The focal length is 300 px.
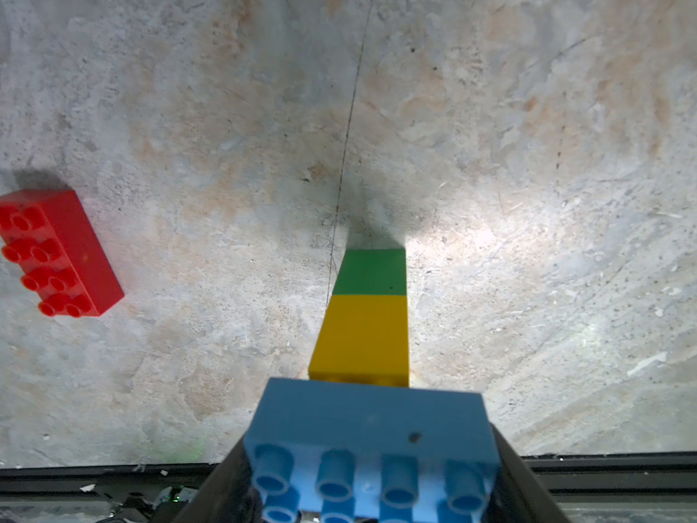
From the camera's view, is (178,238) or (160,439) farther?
(160,439)

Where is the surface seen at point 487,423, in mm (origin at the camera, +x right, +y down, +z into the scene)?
(36, 39, 76)

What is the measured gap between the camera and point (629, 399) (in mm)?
178

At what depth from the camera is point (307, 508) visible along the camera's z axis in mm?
82

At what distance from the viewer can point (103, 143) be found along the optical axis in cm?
15.3

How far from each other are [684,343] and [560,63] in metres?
0.16

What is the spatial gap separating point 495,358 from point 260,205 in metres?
0.16

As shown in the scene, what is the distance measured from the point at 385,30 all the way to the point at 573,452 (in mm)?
276

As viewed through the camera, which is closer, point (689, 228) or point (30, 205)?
point (689, 228)

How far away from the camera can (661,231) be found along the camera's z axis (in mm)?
129

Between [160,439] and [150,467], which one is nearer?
[160,439]

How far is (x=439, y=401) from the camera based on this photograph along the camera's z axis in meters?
0.08

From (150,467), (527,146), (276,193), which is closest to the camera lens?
(527,146)

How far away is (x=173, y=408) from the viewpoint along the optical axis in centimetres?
24.8

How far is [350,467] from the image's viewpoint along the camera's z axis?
0.07m

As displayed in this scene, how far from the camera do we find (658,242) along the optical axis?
5.18 inches

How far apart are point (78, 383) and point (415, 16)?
32.0 cm

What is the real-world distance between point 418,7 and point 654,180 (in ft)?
0.39

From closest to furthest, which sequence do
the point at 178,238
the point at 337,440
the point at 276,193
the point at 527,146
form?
the point at 337,440, the point at 527,146, the point at 276,193, the point at 178,238

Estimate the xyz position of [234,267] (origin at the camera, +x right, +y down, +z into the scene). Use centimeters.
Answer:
(-6.3, 0.3, 17.6)

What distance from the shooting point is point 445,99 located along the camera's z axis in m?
0.12

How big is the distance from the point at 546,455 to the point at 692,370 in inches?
4.18

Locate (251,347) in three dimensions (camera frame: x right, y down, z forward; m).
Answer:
(-0.063, 0.053, 0.204)
